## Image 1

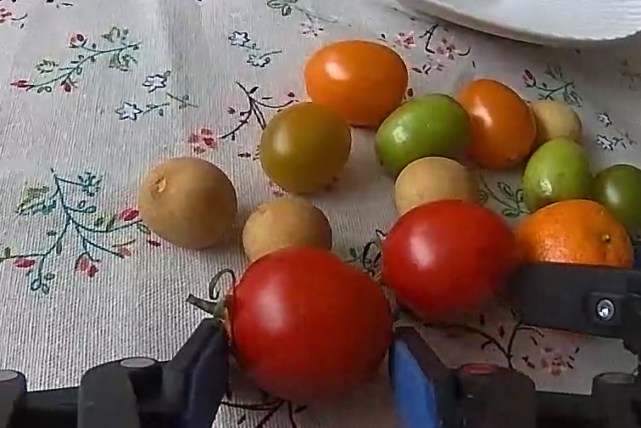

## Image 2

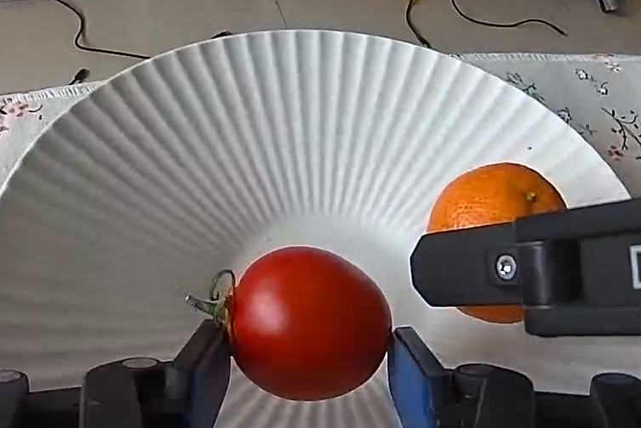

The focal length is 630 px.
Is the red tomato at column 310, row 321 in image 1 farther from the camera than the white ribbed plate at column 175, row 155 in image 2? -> no
